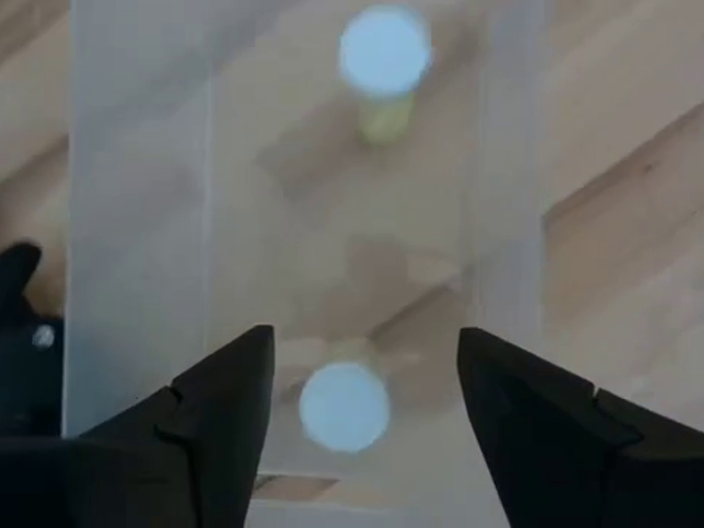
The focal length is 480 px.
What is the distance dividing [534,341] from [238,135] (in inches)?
6.36

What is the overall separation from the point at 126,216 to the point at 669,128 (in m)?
0.245

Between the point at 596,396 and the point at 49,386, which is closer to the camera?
the point at 596,396

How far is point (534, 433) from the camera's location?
0.075m

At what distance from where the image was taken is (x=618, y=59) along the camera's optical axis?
20.9cm

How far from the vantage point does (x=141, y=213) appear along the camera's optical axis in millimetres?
218

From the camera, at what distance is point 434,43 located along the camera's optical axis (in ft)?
0.696

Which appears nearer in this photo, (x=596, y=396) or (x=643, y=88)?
(x=596, y=396)

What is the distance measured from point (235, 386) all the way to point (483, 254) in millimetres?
158

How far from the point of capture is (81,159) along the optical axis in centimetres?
22.0

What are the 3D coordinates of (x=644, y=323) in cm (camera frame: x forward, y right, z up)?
(20.9, 12.6, -2.6)

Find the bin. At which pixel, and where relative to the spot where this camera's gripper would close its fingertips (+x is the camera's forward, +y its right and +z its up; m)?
[150, 220], offset (0.108, -0.099, 0.040)

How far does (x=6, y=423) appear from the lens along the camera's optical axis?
19.2 centimetres

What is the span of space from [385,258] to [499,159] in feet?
0.217

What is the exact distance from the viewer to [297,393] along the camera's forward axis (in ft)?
0.706

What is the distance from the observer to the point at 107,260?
21.9 centimetres

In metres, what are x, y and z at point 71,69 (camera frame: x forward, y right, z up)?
(0.220, -0.135, 0.093)
